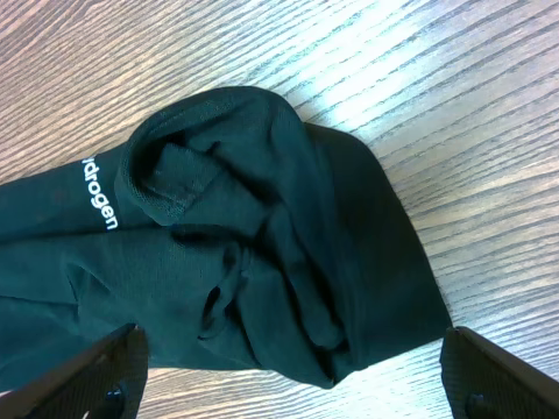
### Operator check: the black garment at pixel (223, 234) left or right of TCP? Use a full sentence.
In the photo, the black garment at pixel (223, 234) is found to the left of the gripper.

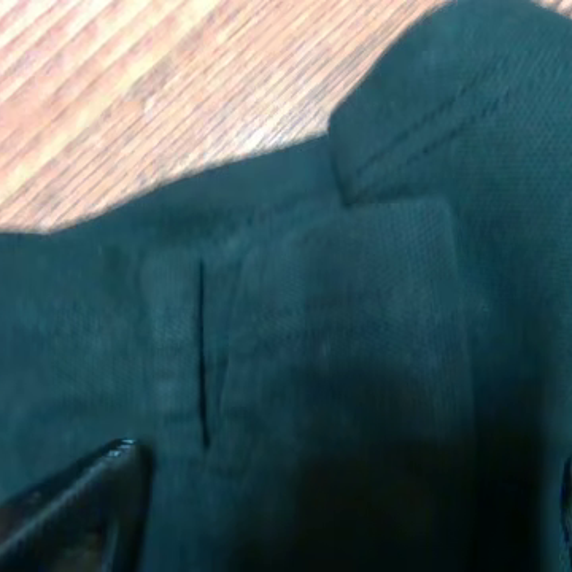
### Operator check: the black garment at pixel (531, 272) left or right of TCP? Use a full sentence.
In the photo, the black garment at pixel (531, 272) is found to the right of the gripper.

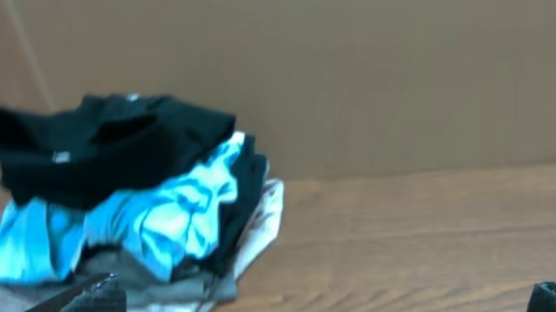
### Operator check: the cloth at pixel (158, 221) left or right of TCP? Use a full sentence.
In the photo, the cloth at pixel (158, 221) is found to the left of the gripper.

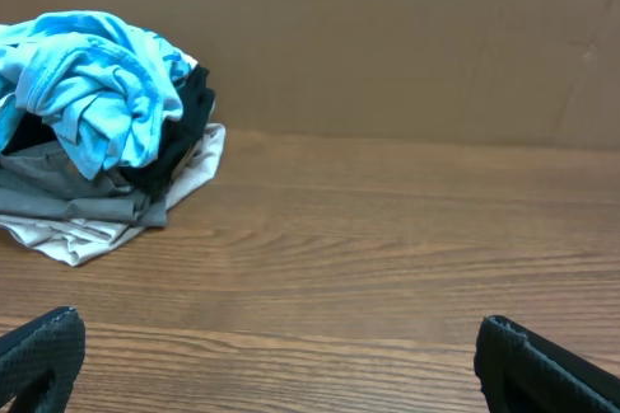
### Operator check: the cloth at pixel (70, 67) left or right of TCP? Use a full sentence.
In the photo, the cloth at pixel (70, 67) is found to the left of the gripper.

